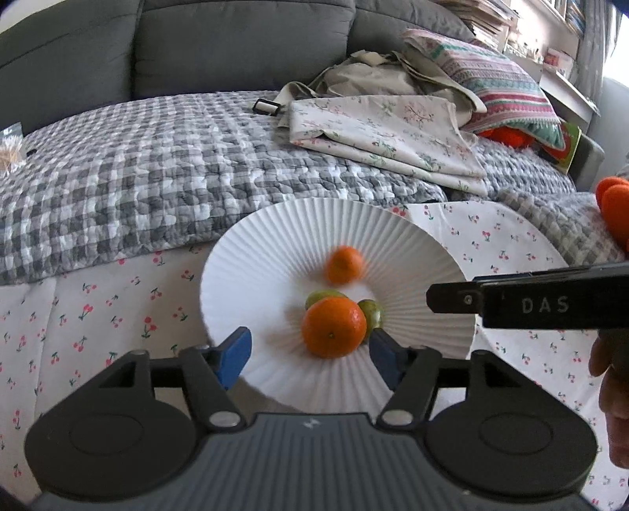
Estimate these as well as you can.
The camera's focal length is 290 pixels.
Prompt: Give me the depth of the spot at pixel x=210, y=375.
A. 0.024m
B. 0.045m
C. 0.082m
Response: C

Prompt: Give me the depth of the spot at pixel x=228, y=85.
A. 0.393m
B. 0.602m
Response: B

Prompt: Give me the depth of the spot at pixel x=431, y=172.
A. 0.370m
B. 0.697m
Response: A

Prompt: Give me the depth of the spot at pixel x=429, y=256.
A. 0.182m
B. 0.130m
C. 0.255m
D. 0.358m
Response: C

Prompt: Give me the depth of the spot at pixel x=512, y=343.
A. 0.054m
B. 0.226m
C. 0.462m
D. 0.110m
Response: B

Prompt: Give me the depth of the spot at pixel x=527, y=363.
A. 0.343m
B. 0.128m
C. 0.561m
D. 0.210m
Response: D

